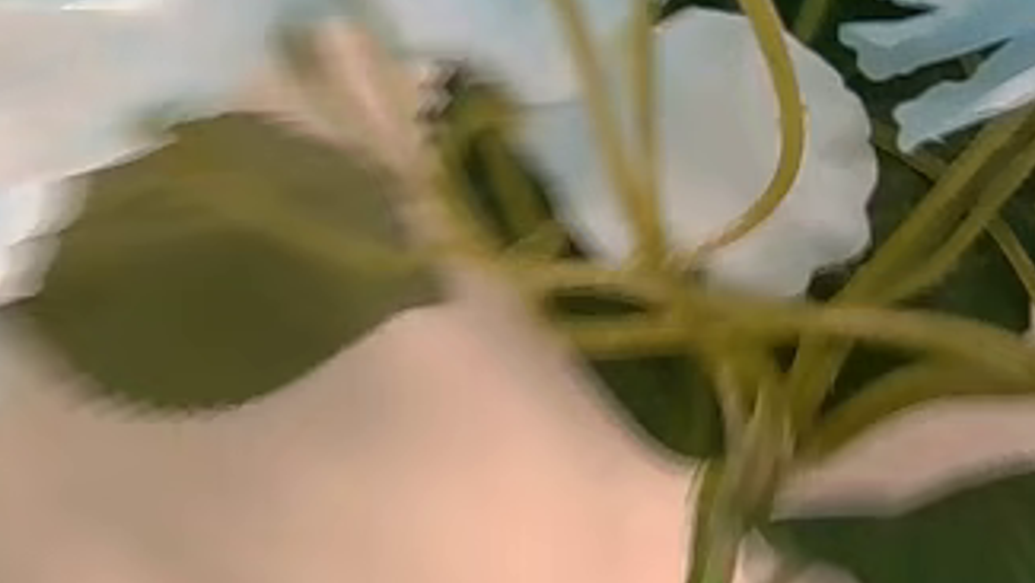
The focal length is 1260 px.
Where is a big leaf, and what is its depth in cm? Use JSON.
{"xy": [218, 262], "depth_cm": 20.9}
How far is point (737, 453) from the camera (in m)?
0.16
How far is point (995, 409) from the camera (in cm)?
15.2
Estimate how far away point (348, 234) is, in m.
0.20
